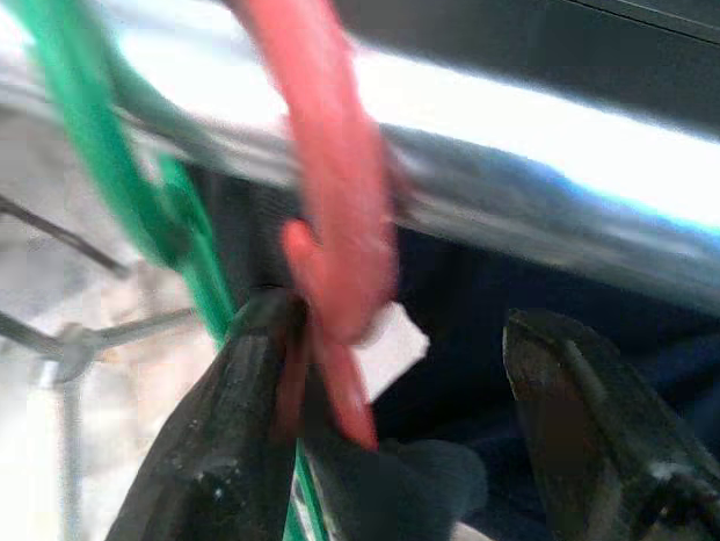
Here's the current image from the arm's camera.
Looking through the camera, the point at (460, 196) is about 7.9 centimetres away.
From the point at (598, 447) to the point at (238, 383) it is 5.1 centimetres.
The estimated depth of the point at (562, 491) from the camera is 7.4 centimetres.
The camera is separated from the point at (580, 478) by 6.9 centimetres.
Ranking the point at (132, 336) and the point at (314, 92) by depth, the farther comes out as the point at (132, 336).
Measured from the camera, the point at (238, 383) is 6.6 centimetres away.
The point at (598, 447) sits 6.4 centimetres from the camera.
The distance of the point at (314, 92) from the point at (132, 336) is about 72.8 centimetres.
